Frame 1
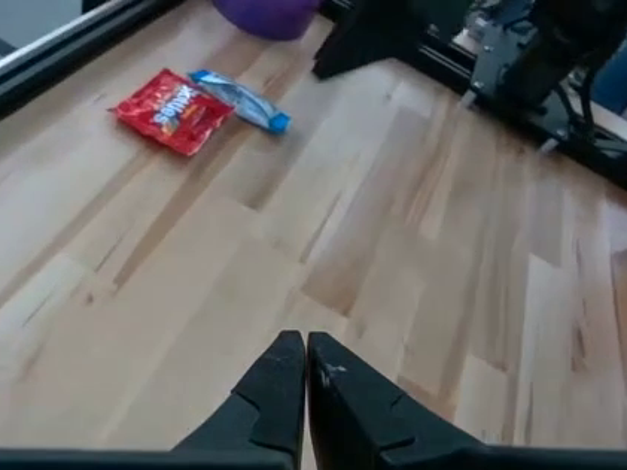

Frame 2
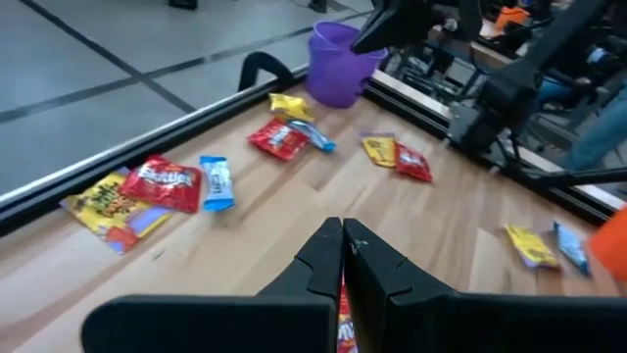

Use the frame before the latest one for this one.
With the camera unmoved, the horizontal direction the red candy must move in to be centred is right.
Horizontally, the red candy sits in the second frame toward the left.
